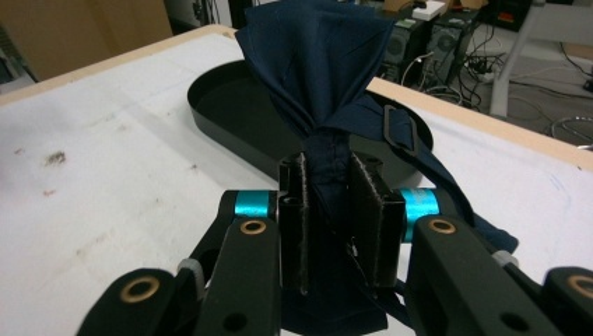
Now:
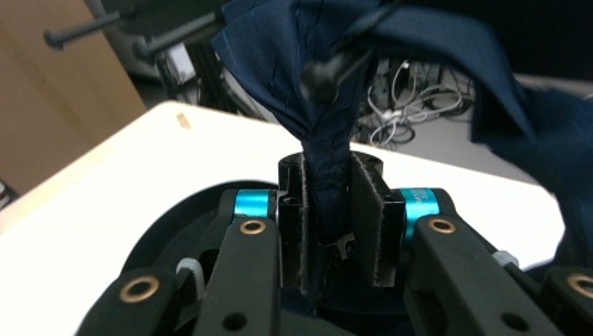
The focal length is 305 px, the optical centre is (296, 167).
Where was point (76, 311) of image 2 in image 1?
[156, 110]
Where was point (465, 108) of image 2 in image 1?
hidden
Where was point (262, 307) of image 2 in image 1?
on the gripper
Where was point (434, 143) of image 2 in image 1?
hidden
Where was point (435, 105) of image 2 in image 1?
hidden
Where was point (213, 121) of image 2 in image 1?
hidden
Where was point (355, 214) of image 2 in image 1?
on the gripper
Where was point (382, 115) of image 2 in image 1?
hidden
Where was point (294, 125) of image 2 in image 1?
on the gripper
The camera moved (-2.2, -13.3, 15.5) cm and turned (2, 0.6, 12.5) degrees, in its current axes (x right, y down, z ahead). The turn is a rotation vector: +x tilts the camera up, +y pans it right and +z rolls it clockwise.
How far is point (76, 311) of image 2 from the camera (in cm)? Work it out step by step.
Match in image 1: (156, 110)
Lens distortion: small
With the camera's turn undone = (156, 110) rotated by (-2, -0.6, -12.5) degrees = (145, 153)
Shift in y = 153 - 311 = -158 px
Pixels from centre = 153 - 167 = -14 px
Depth = (focal length * move down - pixels from centre * move ahead) / shift = (305 * (-13.3) - (-14) * 15.5) / (-158) = (-4056.5 - (-217)) / (-158) = -3839.5 / (-158) = 24.3 cm
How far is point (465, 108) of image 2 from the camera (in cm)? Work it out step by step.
Match in image 1: hidden, so can't triangulate
Depth ~ 137.2 cm
